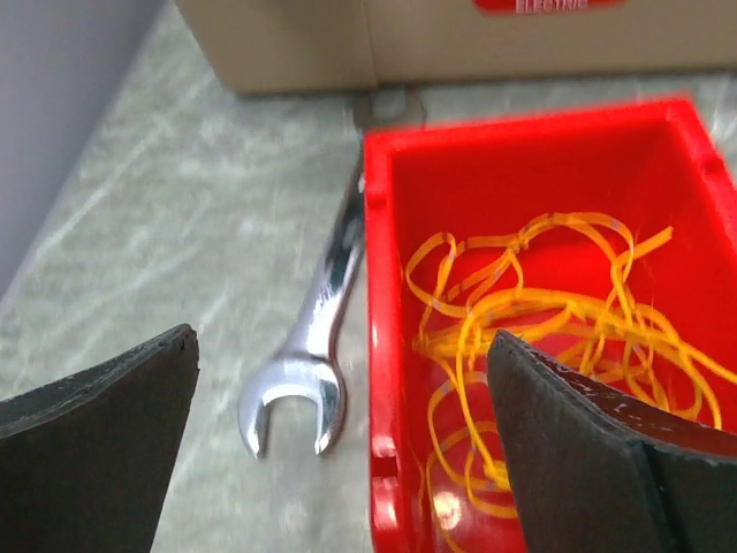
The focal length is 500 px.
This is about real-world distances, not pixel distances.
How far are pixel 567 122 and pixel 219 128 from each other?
0.227 m

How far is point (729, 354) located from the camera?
0.150 meters

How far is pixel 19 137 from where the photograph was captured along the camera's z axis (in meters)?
0.327

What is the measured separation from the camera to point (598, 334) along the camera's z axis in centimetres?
21.1

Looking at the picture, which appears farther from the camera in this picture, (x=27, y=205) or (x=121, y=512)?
(x=27, y=205)

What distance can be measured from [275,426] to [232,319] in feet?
0.203

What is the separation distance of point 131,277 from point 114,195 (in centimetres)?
6.9

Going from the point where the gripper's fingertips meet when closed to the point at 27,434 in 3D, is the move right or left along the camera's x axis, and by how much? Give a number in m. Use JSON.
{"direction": "left", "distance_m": 0.043}

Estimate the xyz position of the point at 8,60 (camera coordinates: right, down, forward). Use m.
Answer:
(-0.235, -0.141, 0.319)

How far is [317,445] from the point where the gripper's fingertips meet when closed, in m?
0.085

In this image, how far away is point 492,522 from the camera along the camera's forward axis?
0.605 feet

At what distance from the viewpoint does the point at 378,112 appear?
1.004 feet

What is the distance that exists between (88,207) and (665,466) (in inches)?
13.15

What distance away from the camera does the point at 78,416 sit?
0.281 feet

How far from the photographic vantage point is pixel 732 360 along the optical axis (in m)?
0.149

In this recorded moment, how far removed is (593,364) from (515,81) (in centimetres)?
18.5

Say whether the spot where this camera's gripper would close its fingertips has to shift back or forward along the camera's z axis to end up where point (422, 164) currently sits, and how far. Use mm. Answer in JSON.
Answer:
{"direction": "forward", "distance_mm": 51}

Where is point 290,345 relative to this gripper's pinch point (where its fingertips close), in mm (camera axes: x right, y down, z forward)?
(-29, 14, 88)

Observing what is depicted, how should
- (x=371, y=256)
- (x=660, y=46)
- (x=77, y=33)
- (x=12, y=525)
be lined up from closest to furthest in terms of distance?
(x=12, y=525) < (x=371, y=256) < (x=660, y=46) < (x=77, y=33)

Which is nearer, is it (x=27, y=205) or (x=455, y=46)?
(x=455, y=46)

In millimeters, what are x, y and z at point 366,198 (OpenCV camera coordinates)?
(-1, -28, 179)

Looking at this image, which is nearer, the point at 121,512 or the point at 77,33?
the point at 121,512

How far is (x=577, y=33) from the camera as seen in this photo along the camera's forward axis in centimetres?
26.5

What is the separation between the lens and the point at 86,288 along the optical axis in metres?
0.278

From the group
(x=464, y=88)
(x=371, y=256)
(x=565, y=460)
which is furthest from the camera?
(x=464, y=88)

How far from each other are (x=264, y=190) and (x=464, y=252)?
0.126 meters

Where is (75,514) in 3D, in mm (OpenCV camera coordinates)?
(-51, 42, 85)
